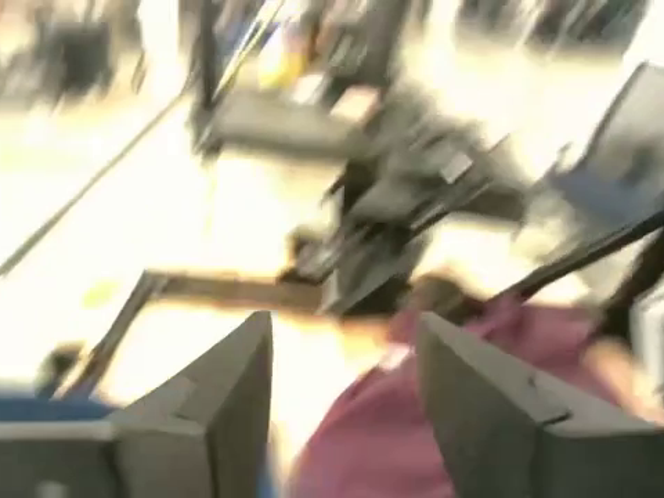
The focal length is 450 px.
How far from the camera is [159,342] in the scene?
74.0 cm

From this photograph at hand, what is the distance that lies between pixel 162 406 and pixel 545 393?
0.055 metres

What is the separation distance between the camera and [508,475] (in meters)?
0.067

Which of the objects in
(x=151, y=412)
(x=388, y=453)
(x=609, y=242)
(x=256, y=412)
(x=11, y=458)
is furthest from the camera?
(x=609, y=242)

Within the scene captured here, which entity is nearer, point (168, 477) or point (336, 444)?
point (168, 477)

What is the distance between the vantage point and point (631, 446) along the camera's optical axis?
0.150 ft

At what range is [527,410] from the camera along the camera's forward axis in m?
0.063

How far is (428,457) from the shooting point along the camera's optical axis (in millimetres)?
493

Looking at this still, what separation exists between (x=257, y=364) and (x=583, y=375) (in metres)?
0.664

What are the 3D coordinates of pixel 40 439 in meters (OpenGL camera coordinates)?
(-0.022, -0.015, -0.033)

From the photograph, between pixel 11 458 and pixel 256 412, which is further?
pixel 256 412

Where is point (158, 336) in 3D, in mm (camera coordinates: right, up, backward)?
(-299, -151, -750)

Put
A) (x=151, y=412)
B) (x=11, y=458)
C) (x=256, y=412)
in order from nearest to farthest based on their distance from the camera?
(x=11, y=458) → (x=151, y=412) → (x=256, y=412)

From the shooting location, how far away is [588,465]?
0.168 feet

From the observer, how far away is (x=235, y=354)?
0.258 ft

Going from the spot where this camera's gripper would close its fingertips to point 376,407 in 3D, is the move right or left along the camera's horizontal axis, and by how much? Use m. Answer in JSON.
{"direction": "right", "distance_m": 0.050}

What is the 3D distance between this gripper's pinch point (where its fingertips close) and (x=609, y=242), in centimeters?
73.1

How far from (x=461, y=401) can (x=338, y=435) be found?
0.492 meters

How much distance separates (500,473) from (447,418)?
0.018 m

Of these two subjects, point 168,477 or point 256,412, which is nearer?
point 168,477

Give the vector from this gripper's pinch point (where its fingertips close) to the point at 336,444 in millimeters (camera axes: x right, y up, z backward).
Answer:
(2, -209, -412)

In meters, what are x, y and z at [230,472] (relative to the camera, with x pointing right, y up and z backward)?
(-0.015, -0.033, -0.066)

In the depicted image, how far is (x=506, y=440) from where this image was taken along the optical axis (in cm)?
6.7

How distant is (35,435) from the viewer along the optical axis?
33 mm

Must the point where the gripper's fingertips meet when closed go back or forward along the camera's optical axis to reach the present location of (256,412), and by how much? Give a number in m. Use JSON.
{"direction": "back", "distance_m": 0.027}

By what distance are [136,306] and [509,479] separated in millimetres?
853

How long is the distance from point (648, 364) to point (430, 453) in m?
0.448
